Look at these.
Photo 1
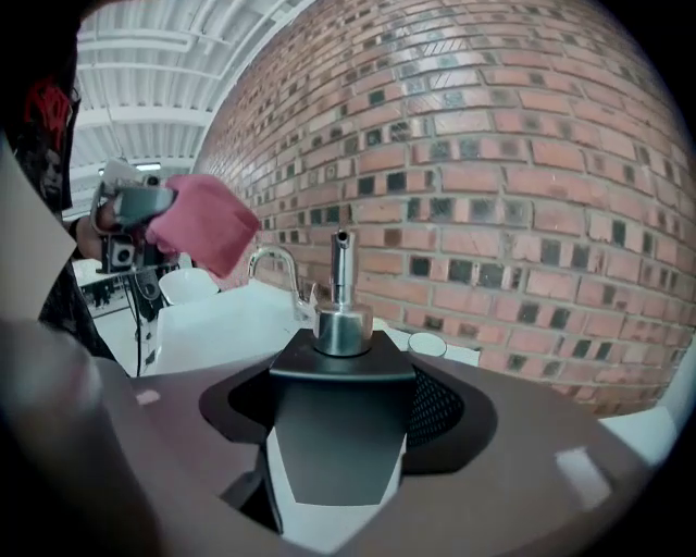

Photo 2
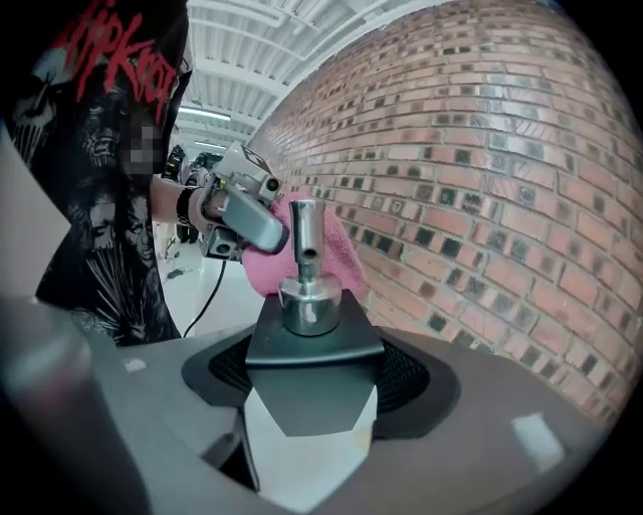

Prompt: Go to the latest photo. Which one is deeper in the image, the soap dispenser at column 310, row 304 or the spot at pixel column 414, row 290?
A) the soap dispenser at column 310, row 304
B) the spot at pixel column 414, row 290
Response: B)

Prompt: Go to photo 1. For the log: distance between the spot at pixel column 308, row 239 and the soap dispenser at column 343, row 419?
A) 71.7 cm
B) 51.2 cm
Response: B)

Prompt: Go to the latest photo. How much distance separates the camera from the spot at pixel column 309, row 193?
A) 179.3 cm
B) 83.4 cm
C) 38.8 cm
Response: B)

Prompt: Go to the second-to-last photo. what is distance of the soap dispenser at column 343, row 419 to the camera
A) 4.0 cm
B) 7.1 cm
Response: B)

